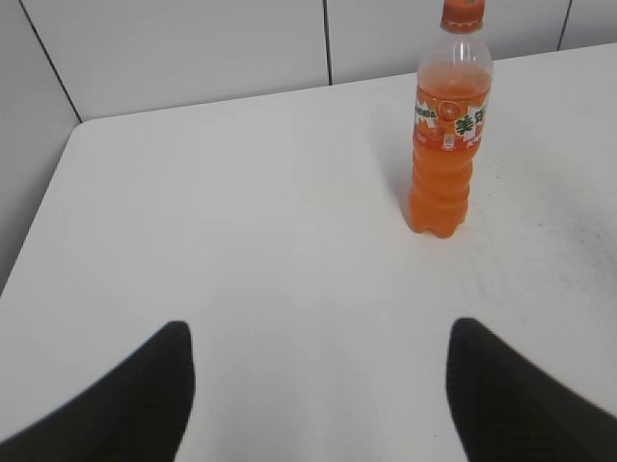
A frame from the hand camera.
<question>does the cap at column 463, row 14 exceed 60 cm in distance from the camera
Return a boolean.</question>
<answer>False</answer>
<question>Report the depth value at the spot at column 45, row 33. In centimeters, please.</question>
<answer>66.1</answer>
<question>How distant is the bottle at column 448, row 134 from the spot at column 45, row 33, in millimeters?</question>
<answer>573</answer>
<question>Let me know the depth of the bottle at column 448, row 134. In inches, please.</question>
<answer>16.5</answer>
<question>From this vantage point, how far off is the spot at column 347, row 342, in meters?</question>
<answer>0.432</answer>
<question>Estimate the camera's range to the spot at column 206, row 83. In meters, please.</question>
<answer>0.739</answer>
